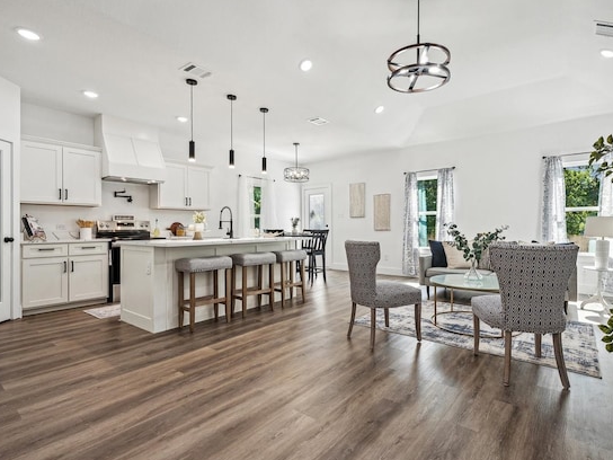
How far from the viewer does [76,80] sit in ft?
14.4

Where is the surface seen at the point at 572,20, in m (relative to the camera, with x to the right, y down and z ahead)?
(2.87, -2.25, 3.35)

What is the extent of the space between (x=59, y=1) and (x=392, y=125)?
5115mm

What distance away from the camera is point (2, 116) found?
14.0 ft

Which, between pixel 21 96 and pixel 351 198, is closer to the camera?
pixel 21 96

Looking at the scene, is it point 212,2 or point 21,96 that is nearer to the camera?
point 212,2

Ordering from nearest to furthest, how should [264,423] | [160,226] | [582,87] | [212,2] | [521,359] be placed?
[264,423] < [521,359] < [212,2] < [582,87] < [160,226]

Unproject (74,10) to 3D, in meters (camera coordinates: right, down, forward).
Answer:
(-2.06, -1.96, 3.09)

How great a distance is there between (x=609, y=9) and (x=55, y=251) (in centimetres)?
694

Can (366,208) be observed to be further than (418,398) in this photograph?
Yes

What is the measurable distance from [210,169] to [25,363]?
15.3 feet

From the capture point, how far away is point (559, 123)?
5407 mm

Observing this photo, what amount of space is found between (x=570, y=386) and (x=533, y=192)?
4.45 meters

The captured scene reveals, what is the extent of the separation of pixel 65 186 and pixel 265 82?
3.32m

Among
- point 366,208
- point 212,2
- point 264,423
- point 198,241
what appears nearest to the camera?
point 264,423

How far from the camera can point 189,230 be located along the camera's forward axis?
4.45 meters

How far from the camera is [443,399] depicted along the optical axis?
6.95 feet

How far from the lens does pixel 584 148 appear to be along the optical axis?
17.0 feet

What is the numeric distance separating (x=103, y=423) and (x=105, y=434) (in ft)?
0.43

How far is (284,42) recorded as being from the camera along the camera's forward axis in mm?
3873

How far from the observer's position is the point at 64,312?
4.67 meters

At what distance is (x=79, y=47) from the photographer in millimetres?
3661

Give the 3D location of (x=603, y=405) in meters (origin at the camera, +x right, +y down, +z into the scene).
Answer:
(1.90, 1.12, 1.98)
